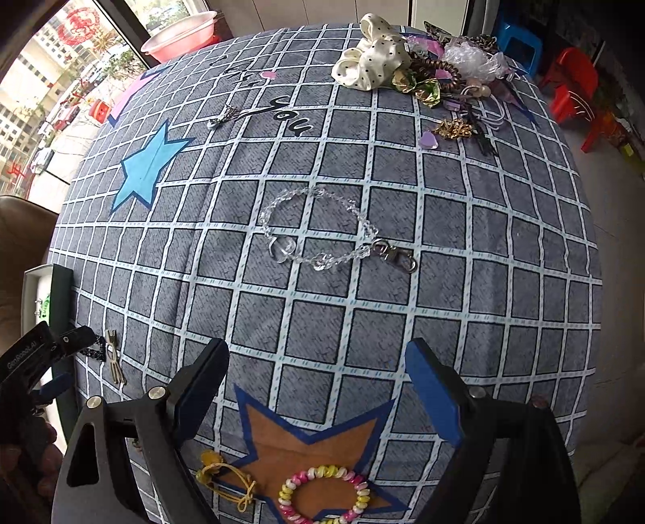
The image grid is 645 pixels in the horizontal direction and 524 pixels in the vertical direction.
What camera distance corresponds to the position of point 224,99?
0.710 ft

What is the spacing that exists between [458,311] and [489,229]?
0.068m

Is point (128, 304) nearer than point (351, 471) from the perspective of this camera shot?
No

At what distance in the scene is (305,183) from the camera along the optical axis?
0.176 m

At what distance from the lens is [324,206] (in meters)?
0.172

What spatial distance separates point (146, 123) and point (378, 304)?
376 mm

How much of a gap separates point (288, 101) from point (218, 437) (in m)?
0.303

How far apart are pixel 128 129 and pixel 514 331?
0.522 m

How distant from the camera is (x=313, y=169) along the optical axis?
17.8cm

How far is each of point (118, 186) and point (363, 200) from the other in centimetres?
28.9

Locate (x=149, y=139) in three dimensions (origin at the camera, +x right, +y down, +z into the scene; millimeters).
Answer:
(-213, -174, 228)

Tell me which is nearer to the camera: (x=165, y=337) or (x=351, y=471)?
(x=351, y=471)

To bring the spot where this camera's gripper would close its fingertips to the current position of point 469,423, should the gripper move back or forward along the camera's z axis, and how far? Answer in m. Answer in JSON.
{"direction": "back", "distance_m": 0.074}

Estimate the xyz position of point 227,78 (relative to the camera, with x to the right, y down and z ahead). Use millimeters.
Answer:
(-113, -250, 225)

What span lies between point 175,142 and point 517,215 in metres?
0.341

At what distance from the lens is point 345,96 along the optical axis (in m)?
0.191

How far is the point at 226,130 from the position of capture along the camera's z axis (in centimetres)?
20.4

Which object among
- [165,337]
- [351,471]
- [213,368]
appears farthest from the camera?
[165,337]

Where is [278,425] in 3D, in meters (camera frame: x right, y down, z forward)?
(-0.026, 0.103, 0.148)

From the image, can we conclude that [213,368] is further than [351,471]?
No

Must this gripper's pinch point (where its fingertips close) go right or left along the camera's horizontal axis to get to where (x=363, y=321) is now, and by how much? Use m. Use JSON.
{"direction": "right", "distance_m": 0.029}

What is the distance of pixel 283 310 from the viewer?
0.162 metres

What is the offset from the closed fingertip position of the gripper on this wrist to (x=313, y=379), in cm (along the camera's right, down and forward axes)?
(-0.3, 3.1, 2.2)

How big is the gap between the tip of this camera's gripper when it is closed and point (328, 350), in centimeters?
2.7

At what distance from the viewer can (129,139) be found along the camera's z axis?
9.47 inches

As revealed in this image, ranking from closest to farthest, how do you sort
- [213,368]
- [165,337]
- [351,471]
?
1. [213,368]
2. [351,471]
3. [165,337]

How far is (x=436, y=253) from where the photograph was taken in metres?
0.154
